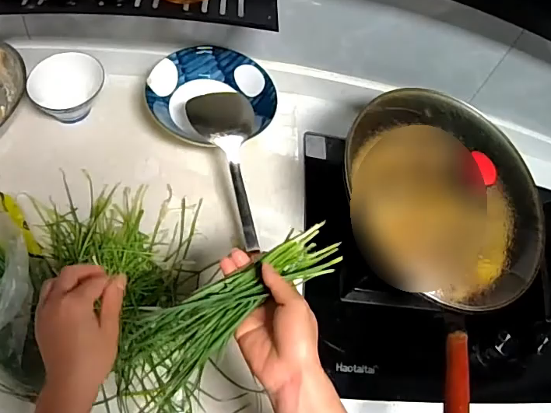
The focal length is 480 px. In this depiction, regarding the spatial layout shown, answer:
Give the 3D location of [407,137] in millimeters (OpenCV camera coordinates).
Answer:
(189, -99, 657)

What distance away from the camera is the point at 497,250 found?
60.8 cm

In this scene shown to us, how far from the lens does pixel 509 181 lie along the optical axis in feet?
2.15

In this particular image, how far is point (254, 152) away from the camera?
32.06 inches

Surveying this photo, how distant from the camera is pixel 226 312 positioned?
44.5cm

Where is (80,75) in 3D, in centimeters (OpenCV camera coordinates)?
(-29.6, -21.5, 69.6)

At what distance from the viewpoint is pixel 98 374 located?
0.37 metres

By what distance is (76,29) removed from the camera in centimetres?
74.4

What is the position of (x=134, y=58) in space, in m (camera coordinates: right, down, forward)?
(-0.236, -0.267, 0.793)

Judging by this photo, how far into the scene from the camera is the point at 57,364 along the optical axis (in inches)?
13.96

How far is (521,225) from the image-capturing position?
638 millimetres

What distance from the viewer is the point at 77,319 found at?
371 mm
